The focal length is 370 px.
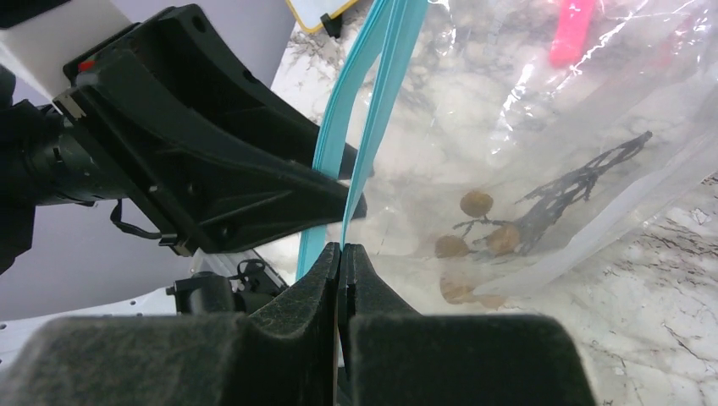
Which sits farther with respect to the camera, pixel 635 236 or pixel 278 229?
pixel 635 236

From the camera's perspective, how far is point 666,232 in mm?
260

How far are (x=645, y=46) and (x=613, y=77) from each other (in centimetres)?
2.9

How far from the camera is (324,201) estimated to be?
171 mm

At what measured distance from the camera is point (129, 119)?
0.14 meters

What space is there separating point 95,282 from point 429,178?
60.2 cm

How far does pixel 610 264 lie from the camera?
0.915ft

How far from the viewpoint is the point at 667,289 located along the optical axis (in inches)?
10.01

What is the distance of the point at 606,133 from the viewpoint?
296 millimetres

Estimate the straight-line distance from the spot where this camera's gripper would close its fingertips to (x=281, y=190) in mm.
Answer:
44

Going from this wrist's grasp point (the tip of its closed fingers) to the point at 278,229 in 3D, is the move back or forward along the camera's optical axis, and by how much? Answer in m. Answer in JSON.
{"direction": "forward", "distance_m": 0.034}

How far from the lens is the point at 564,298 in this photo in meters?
0.30

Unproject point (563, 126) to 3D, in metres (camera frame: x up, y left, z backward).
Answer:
(0.069, -0.176, -0.318)

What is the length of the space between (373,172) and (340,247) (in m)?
0.32

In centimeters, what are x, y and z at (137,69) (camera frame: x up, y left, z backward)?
(5.2, 8.5, -13.8)

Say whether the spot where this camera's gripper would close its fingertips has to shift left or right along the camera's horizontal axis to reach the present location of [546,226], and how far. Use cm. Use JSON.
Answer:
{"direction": "right", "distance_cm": 16.5}

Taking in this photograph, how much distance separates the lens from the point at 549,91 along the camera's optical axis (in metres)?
0.33

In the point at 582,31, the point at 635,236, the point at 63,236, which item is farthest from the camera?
the point at 63,236

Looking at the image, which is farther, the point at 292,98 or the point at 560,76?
the point at 292,98

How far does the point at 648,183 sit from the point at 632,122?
1.99 inches

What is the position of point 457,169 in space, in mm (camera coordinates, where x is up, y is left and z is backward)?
(37, -99, -379)

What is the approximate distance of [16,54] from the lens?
0.433 ft

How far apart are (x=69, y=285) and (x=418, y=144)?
2.013ft

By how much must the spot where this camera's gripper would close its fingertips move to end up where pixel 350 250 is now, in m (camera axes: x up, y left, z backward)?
(0.002, -0.003, 0.019)

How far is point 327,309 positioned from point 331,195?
0.09 metres

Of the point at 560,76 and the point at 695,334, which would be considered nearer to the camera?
the point at 695,334

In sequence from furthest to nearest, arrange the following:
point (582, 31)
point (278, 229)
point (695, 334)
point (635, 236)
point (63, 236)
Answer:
1. point (63, 236)
2. point (582, 31)
3. point (635, 236)
4. point (695, 334)
5. point (278, 229)
